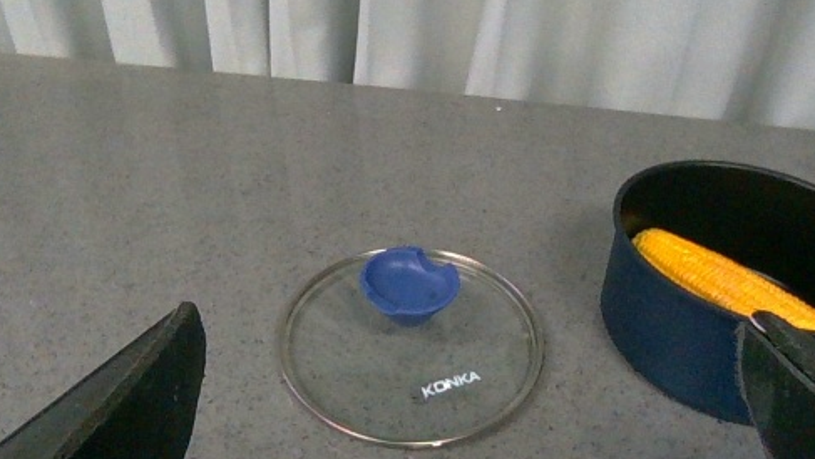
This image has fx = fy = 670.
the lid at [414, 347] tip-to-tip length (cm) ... 17
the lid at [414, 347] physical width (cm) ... 12
